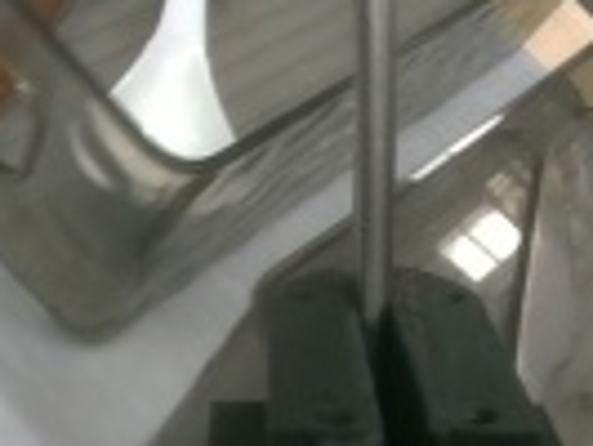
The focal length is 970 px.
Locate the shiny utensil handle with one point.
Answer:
[363, 15]

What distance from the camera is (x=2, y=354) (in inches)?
9.08

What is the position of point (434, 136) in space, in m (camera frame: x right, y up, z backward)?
(0.049, 0.030, -0.348)

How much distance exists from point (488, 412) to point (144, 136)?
0.122 m

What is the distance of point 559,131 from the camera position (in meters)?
0.373

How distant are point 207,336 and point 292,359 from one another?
0.173 m

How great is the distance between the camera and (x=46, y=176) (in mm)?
210

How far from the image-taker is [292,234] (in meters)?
0.291

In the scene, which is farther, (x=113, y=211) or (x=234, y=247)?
(x=234, y=247)

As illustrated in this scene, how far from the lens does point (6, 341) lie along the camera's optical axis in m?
0.233

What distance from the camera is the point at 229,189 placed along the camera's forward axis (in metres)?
0.215

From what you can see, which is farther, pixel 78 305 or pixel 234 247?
pixel 234 247

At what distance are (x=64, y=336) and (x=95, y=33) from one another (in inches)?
4.15

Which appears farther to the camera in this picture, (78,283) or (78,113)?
(78,283)

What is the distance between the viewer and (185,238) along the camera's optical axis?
8.69 inches

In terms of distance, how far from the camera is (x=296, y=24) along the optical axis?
1.137ft

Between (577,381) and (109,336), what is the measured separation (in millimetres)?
150

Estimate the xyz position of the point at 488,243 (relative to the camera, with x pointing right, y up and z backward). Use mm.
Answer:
(63, -7, -323)
